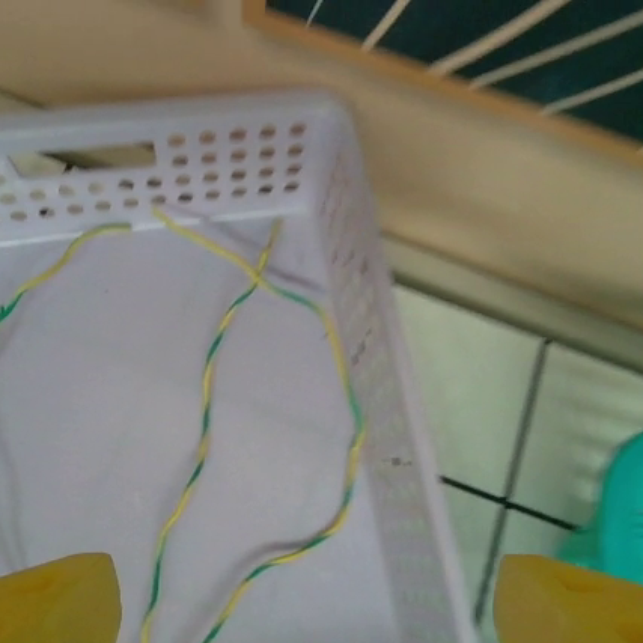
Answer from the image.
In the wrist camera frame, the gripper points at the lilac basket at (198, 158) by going up.
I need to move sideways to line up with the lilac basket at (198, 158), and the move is 5.3 centimetres to the left.
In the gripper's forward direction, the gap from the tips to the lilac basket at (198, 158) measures 24.4 centimetres.
